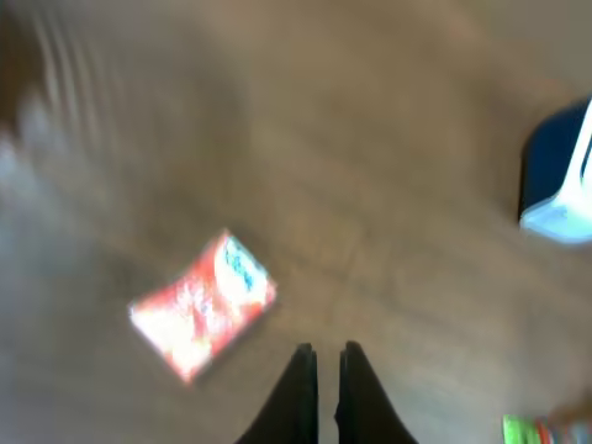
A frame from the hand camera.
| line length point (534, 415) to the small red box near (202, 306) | 30.8 centimeters |
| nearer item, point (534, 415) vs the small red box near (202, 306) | the small red box near (202, 306) |
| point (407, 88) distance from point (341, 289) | 19.8 centimeters |
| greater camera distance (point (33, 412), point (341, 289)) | point (341, 289) |
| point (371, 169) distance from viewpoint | 33.3 centimeters |
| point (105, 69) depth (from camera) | 28.1 centimeters |
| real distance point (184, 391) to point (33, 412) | 7.8 centimeters |
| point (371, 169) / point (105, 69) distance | 20.7 centimeters |
